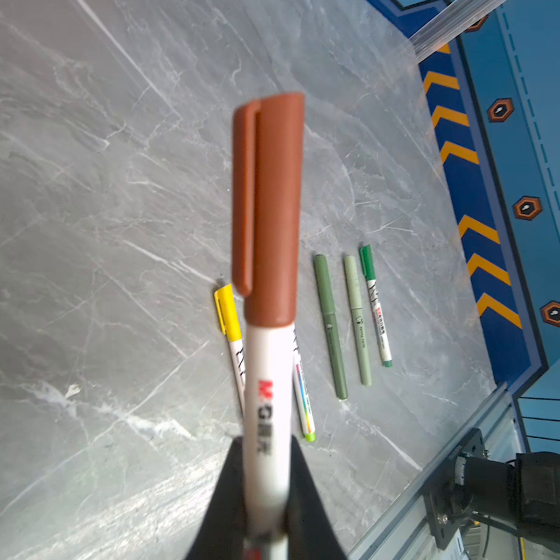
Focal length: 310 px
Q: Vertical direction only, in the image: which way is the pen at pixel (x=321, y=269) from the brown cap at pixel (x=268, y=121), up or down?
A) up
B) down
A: B
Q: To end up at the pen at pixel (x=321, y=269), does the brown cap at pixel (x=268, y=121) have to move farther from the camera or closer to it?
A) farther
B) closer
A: A
